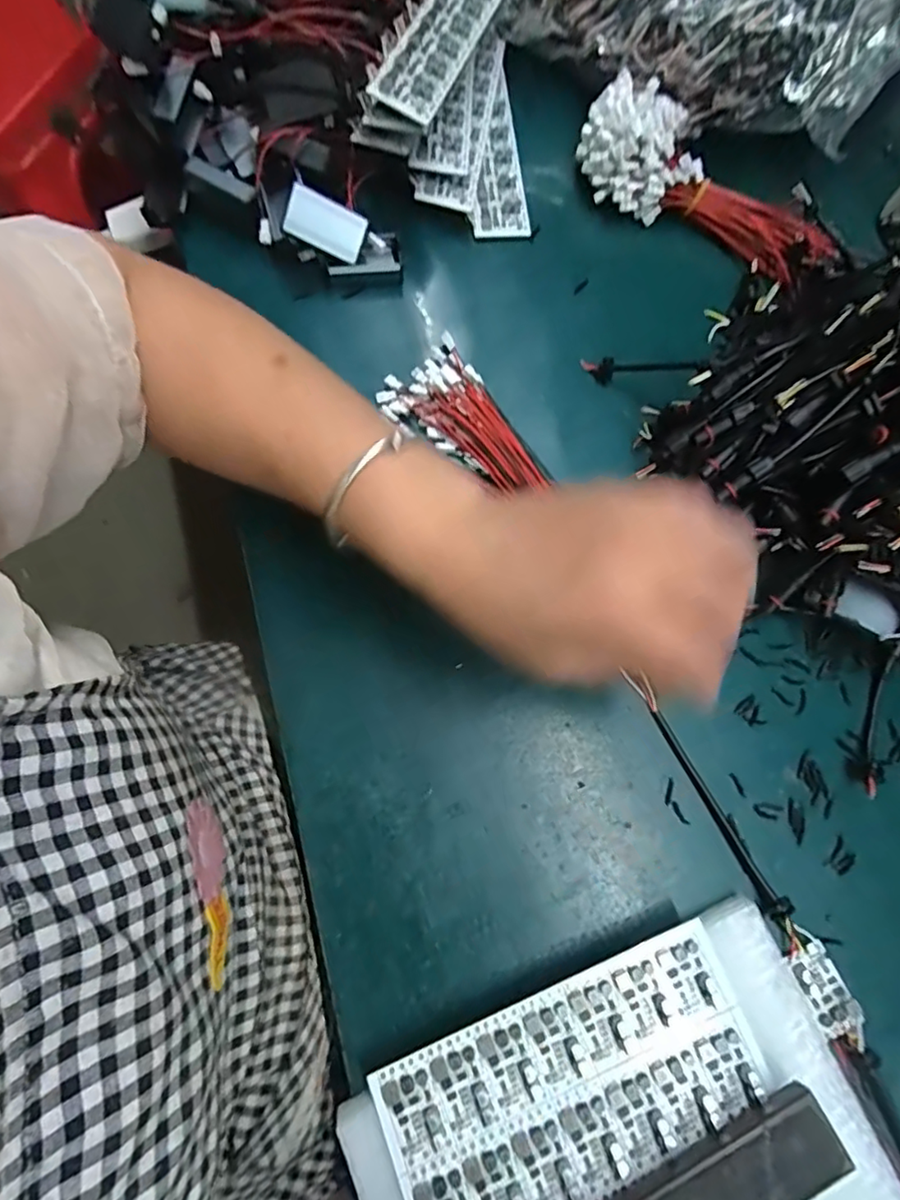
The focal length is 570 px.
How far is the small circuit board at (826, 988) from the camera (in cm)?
29.0
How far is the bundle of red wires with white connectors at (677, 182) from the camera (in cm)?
40.2
